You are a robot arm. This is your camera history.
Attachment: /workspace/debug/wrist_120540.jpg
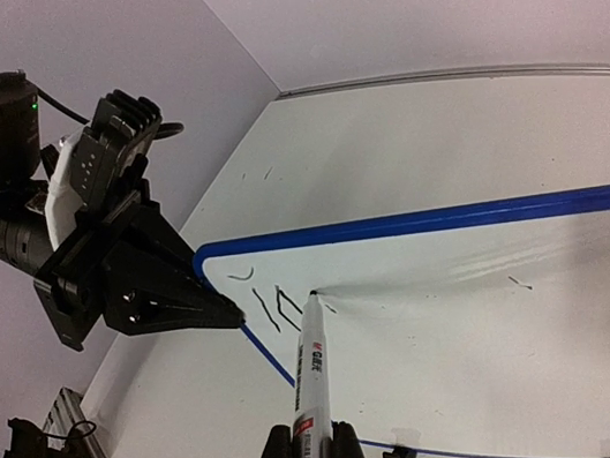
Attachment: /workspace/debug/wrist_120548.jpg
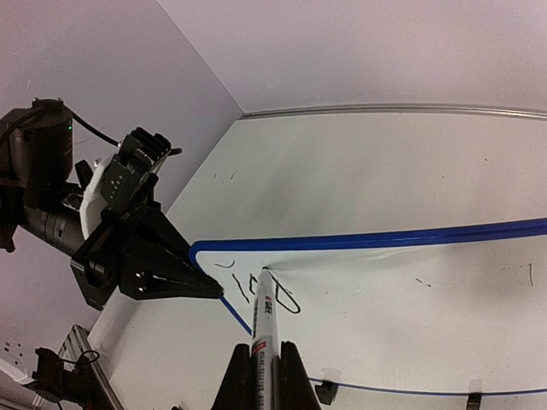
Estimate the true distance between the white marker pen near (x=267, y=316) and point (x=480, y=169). It comes to 0.389 meters.
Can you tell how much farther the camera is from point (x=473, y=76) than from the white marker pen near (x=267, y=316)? 0.265 meters.
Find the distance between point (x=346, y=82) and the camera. That's 0.561 meters.
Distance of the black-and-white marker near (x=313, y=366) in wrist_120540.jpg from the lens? I'd estimate 0.117 meters.
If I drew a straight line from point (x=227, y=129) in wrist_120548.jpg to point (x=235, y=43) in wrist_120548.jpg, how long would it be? Around 0.271 meters, point to point.
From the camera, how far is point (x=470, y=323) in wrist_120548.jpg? 0.139 meters or so.
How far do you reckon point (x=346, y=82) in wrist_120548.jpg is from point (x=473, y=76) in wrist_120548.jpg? 0.260 meters
